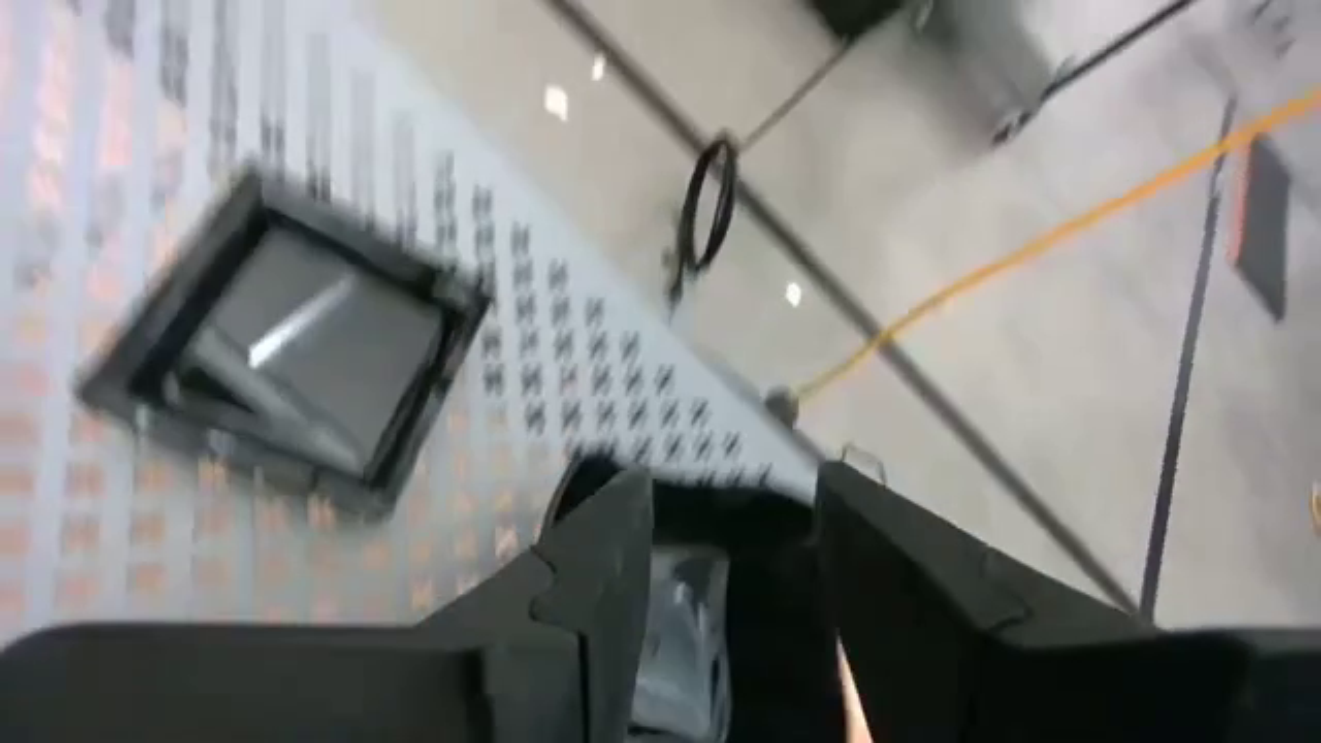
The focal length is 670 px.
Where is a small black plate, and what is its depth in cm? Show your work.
Location: (277, 368)
Endpoints: (227, 465), (350, 215)
Span in pixels = sqrt((350 - 227)**2 + (465 - 215)**2) = 279 px
True span ~ 6.3 cm
Depth = focal length * true span / span in pixels = 670 * 6.3 / 279 = 15.1 cm
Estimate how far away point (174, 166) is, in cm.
16.6
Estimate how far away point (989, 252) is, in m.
2.114
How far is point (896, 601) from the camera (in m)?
0.076
